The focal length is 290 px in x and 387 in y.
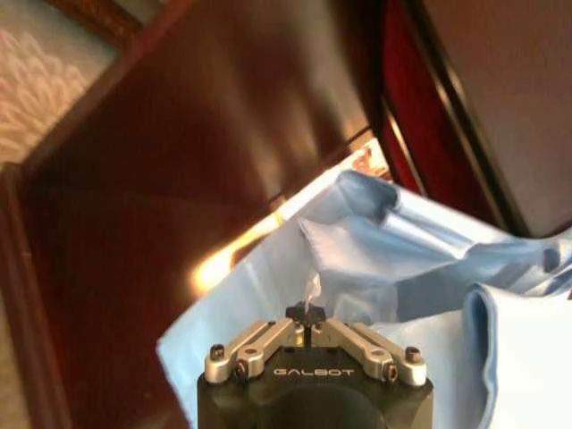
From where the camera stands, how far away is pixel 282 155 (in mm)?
983

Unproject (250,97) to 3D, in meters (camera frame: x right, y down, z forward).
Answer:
(-0.083, -0.185, 0.603)

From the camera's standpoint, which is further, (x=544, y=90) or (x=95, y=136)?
(x=95, y=136)

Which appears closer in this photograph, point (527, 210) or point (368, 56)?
point (527, 210)

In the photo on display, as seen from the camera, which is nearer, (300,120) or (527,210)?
(527,210)

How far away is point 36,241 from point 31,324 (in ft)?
0.31

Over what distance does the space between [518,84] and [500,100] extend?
0.063 feet

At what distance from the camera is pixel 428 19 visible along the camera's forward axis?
30.7cm

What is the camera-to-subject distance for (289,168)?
3.723ft

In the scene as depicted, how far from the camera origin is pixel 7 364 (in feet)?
1.38

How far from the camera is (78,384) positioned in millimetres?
432

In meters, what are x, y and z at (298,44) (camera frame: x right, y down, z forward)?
(0.016, -0.244, 0.547)

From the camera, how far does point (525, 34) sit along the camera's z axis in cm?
28.2

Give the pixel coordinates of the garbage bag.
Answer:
(403, 259)

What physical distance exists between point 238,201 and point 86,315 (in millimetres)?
677

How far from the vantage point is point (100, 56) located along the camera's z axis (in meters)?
0.84

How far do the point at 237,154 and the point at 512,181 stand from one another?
628 mm

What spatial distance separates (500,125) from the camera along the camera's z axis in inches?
11.15
